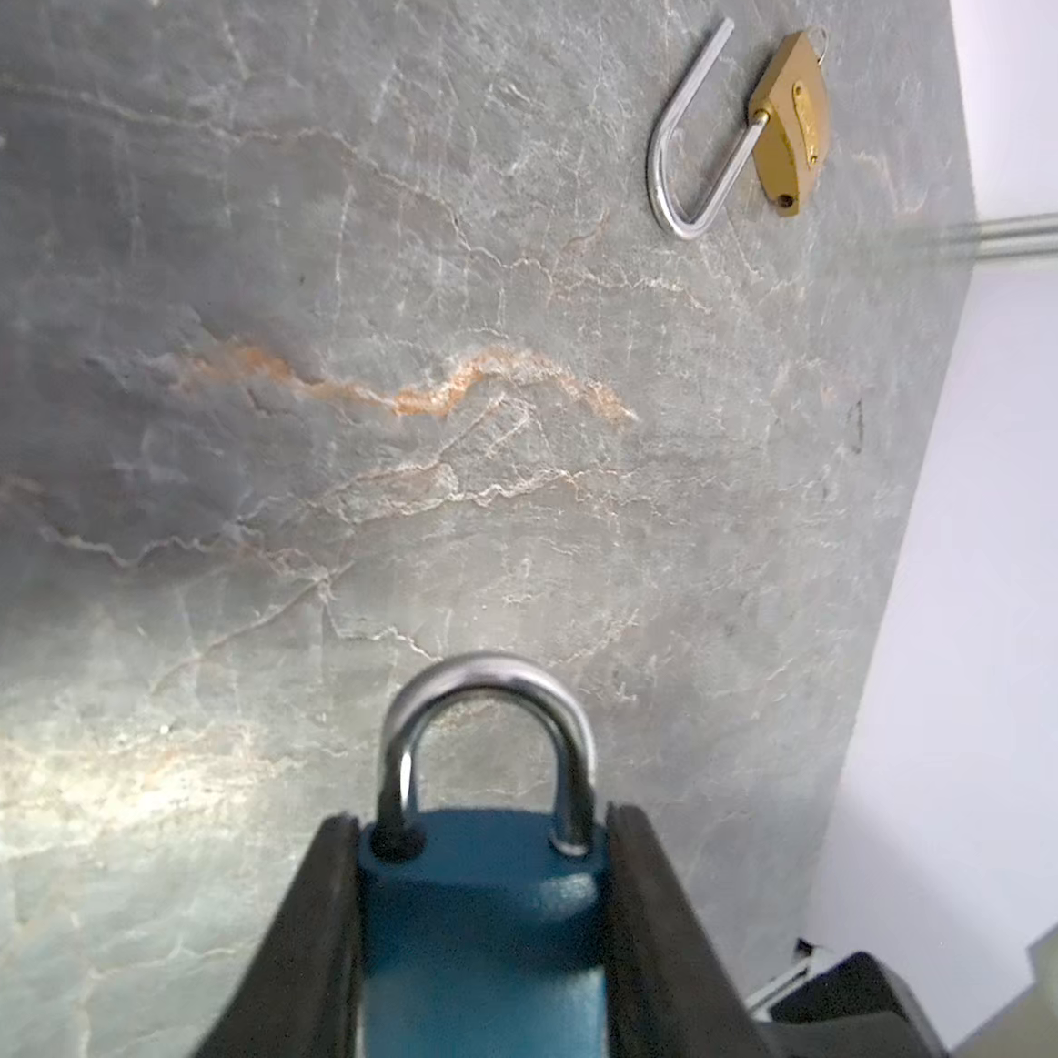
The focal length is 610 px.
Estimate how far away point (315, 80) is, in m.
0.141
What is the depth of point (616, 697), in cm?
27.4
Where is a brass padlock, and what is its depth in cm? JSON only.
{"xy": [788, 96], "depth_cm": 26.8}
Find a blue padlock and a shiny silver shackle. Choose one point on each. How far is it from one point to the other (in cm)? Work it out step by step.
Blue padlock: at (485, 889), depth ≈ 7.7 cm
Shiny silver shackle: at (502, 677), depth ≈ 9.2 cm
Offset in the image plane ≈ 2.1 cm
Depth offset = 9.2 - 7.7 = 1.5 cm
Total distance = √(offset in the image plane² + depth offset²) = √(2.1² + 1.5²) = 2.6 cm
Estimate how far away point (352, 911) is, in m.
0.079
